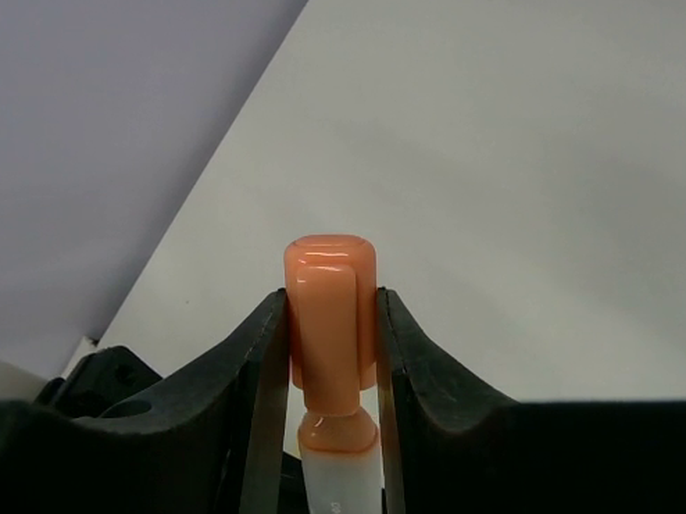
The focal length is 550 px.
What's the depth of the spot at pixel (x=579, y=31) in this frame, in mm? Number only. 360
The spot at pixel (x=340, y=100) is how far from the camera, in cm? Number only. 49.6
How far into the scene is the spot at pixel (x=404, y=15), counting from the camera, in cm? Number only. 47.6
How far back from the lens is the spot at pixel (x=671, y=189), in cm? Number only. 29.4
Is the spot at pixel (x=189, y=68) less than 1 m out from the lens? yes
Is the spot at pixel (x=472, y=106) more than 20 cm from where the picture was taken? yes
